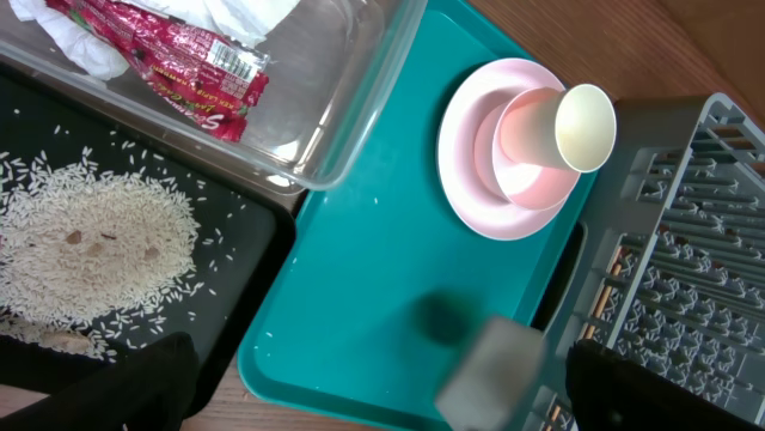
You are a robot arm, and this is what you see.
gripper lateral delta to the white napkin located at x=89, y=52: Left by 19.7 cm
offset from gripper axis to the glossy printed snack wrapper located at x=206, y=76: Left by 12.5 cm, up by 4.1 cm
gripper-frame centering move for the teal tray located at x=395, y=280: Right by 1.1 cm, down by 16.0 cm
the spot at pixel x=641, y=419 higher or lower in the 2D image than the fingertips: Lower
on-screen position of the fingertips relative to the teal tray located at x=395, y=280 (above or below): Below
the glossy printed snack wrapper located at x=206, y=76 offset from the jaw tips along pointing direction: 21.6 cm
